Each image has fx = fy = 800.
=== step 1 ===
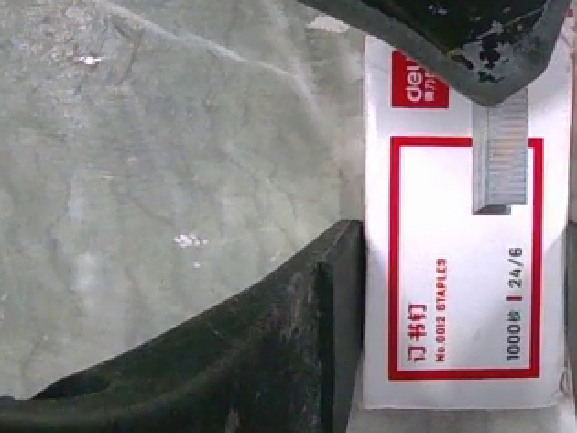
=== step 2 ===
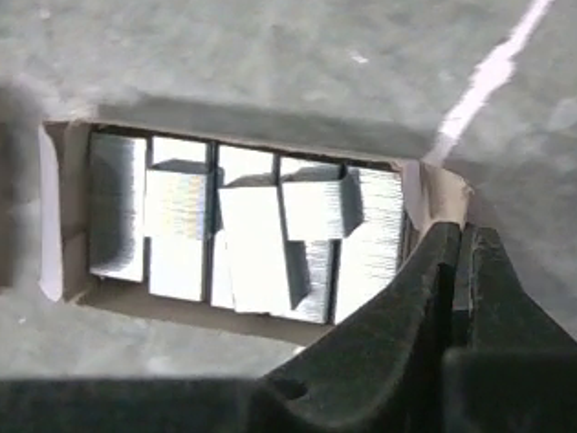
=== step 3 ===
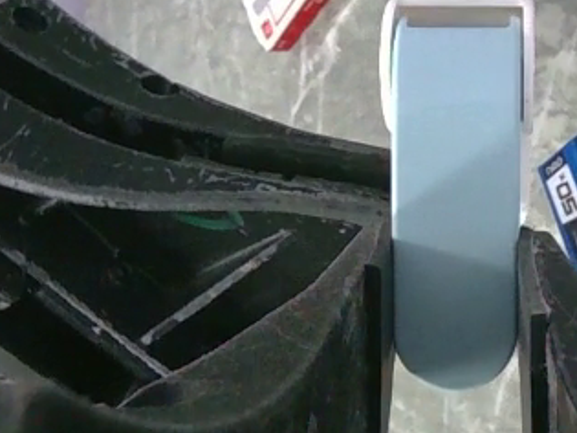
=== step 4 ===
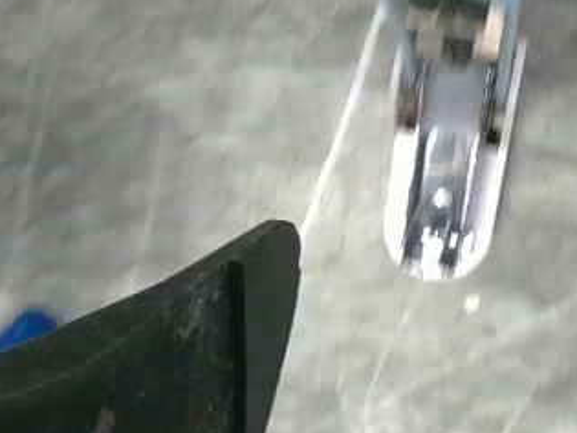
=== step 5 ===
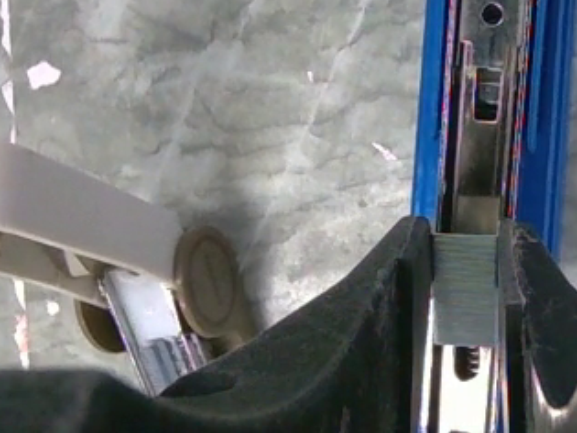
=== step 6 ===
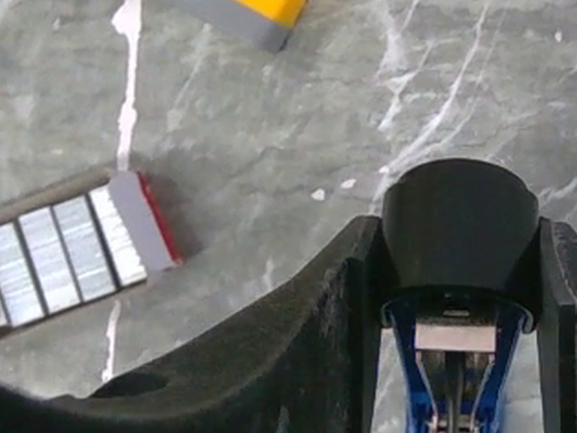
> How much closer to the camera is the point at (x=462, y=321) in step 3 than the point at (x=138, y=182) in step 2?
1.9 inches
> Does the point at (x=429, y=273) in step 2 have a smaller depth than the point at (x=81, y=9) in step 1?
yes
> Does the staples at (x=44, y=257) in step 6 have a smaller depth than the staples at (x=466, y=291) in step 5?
no
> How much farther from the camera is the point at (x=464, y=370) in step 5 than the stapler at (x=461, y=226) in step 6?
1.4 inches
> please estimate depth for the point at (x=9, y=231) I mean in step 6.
12.1 inches
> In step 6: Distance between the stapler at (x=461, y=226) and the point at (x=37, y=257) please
8.1 inches
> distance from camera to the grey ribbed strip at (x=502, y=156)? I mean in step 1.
5.3 inches
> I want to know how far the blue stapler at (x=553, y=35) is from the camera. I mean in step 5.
6.0 inches
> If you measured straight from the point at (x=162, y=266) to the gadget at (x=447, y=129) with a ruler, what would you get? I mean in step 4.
3.9 inches
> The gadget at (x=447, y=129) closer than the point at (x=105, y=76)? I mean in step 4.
yes
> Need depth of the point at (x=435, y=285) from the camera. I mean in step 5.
6.1 inches
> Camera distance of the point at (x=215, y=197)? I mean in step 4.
8.8 inches
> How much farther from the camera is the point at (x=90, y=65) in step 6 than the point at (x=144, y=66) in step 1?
5.5 inches
